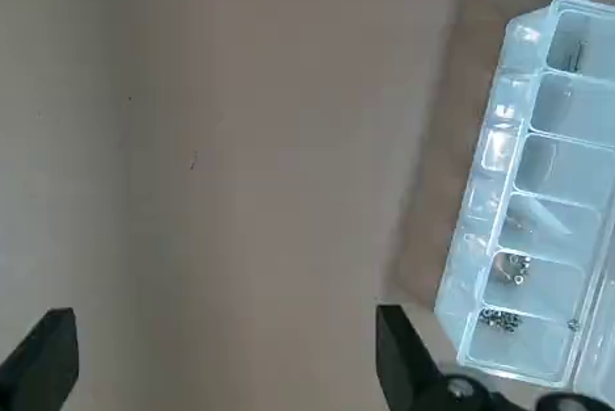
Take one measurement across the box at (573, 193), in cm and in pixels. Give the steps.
Real size ≈ 35.8 cm
Opposite edges: (549, 386), (598, 5)
Apparent size = sqrt((598 - 549)^2 + (386 - 5)^2) = 384 px
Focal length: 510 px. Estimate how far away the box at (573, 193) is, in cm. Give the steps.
Depth = focal length * real size / apparent size = 510 * 35.8 / 384 = 47.5 cm
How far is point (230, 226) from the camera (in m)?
0.570
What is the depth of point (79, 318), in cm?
58.4
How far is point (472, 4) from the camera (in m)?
0.538
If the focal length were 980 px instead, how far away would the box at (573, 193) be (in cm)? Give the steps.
Depth = focal length * real size / apparent size = 980 * 35.8 / 384 = 91.4 cm
